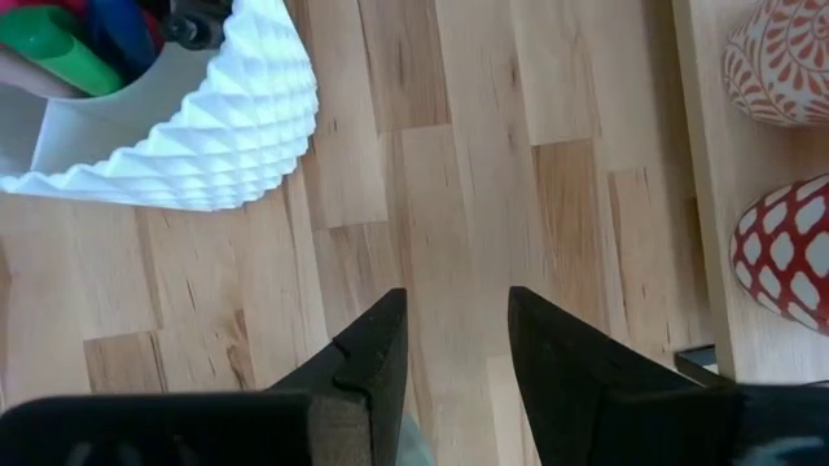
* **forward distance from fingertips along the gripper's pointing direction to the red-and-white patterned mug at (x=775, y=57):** 92 millimetres
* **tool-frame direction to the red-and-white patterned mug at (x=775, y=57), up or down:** up
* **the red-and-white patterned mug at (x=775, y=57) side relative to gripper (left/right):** right
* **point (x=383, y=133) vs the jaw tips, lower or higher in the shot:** higher
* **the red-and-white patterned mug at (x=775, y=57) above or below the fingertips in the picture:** above
